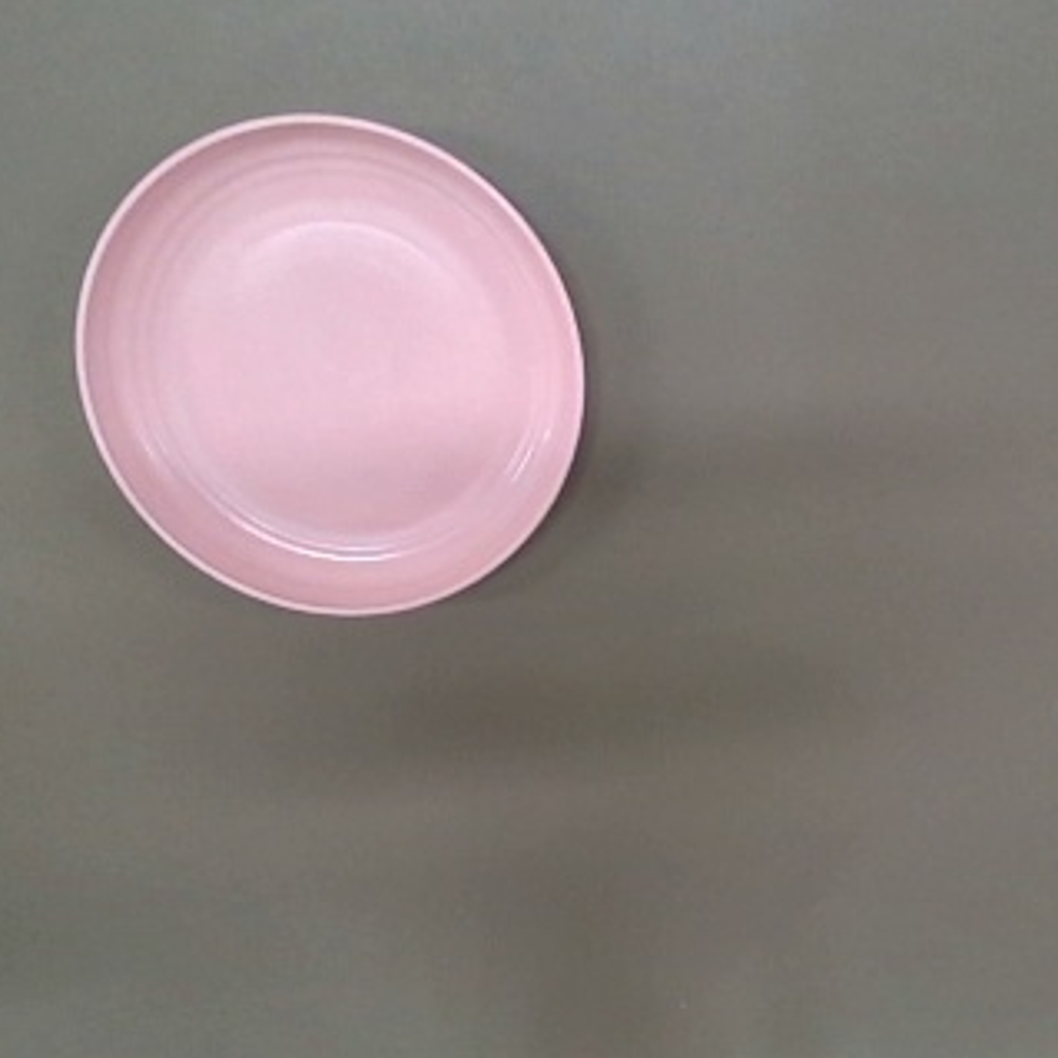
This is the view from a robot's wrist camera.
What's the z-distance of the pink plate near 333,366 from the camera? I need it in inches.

approx. 20.8 inches

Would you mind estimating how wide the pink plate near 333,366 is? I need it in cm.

approx. 20.0 centimetres

